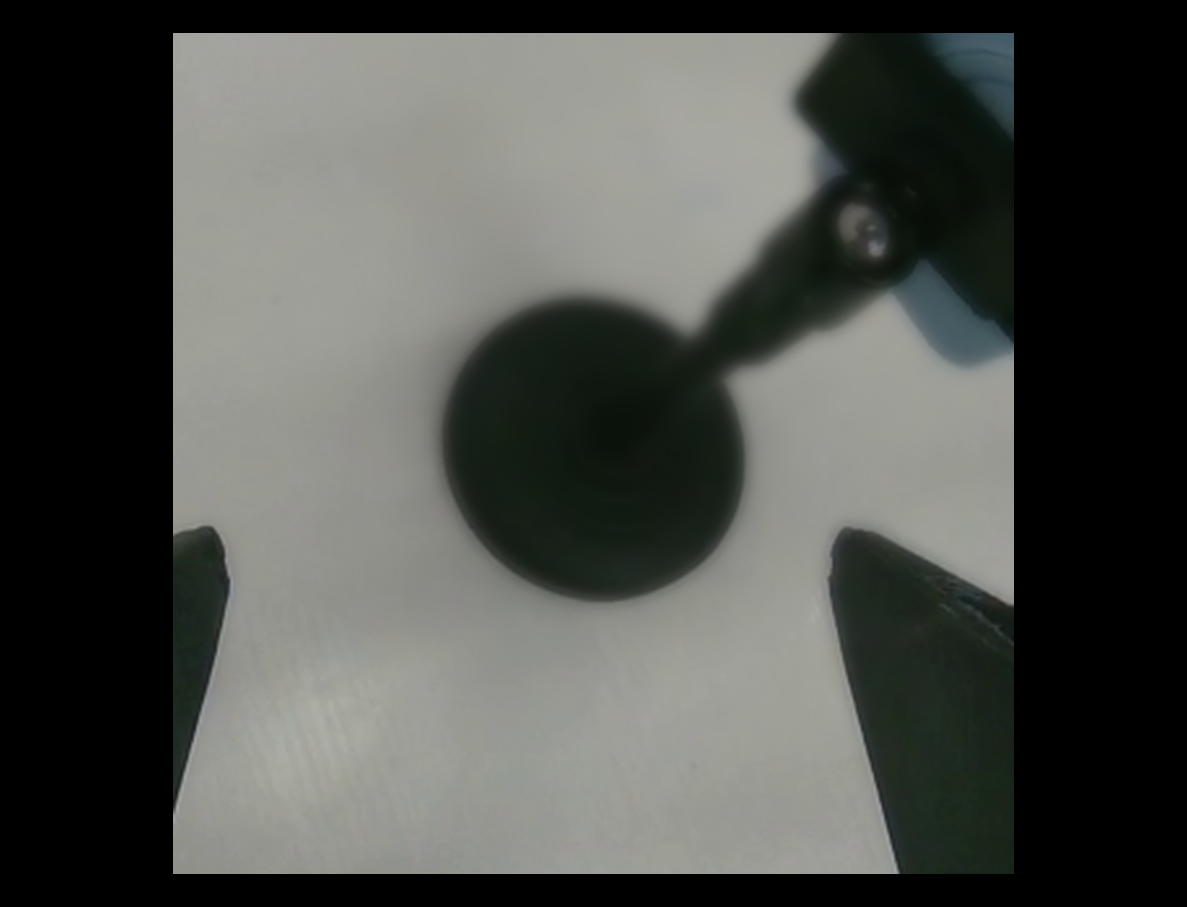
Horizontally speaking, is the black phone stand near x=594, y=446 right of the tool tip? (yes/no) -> Yes
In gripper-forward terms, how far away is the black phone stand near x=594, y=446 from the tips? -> 14.3 centimeters
